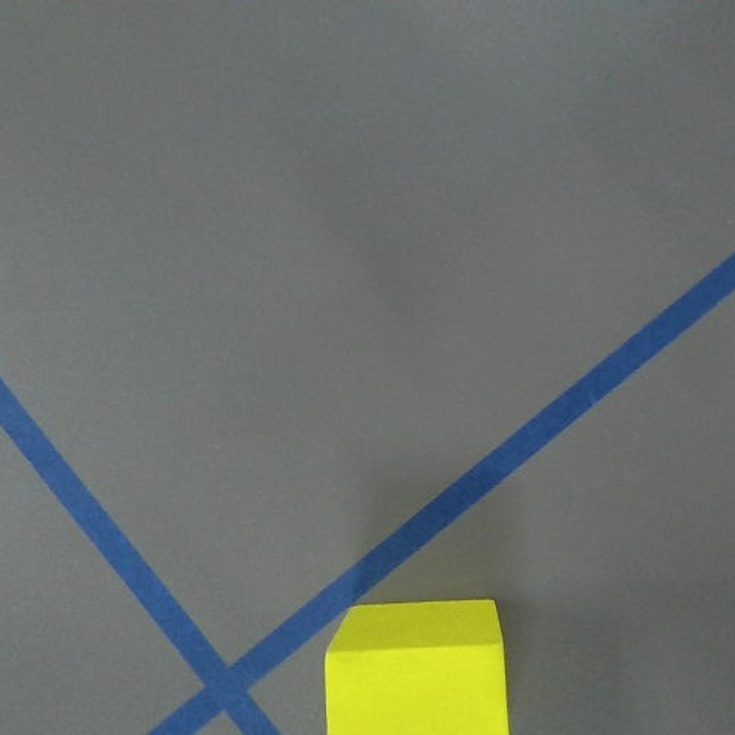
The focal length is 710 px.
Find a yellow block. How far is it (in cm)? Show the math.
Pixel: (418, 666)
Edges: (323, 671), (506, 666)
Size in pixels = sqrt((506 - 323)^2 + (671 - 666)^2) = 183 px
Real size: about 5.1 cm
Distance from the camera = focal length * real size / size in pixels = 710 * 5.1 / 183 = 19.8 cm
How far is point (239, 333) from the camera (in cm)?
25.1
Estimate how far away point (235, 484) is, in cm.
24.9
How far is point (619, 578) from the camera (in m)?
0.24
